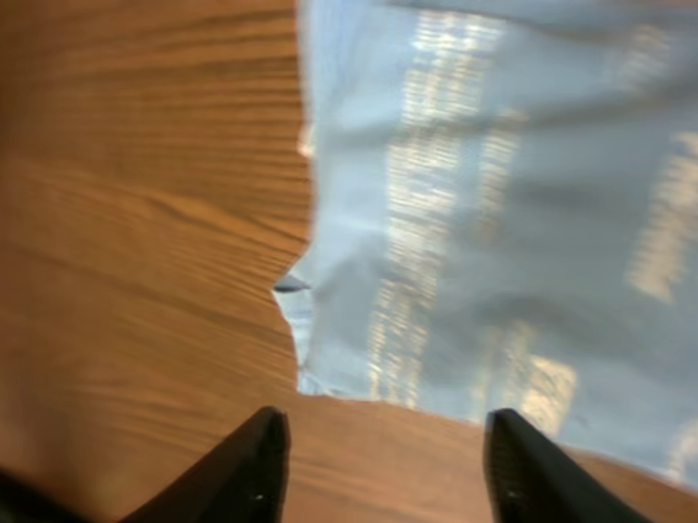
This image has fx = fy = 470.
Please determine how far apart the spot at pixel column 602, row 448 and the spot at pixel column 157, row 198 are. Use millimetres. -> Approximately 292 millimetres
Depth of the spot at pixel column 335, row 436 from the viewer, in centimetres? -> Approximately 31.0 centimetres
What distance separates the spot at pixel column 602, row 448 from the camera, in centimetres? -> Approximately 23.1 centimetres
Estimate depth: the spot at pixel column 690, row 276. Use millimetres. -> Approximately 187 millimetres
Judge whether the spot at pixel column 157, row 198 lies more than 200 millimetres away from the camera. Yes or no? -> Yes
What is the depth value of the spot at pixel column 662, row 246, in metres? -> Approximately 0.188 metres
